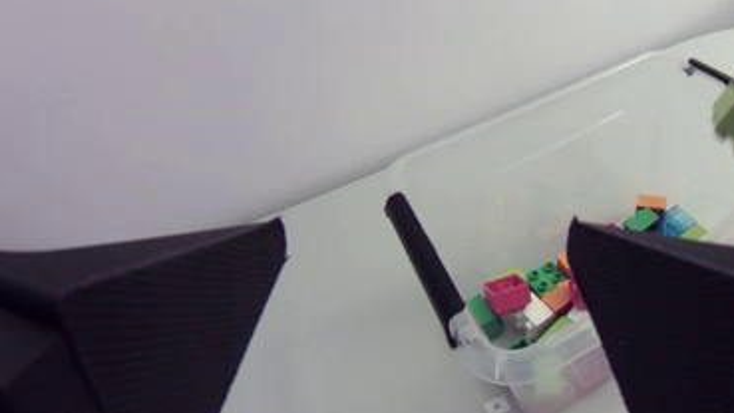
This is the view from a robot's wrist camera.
depth reading for pixel (460, 58) (m): 0.571
pixel (663, 324) camera distance (m): 0.063
Distance (pixel (201, 294), pixel (647, 40)) (m): 0.801
distance from camera to pixel (561, 0) (m): 0.550
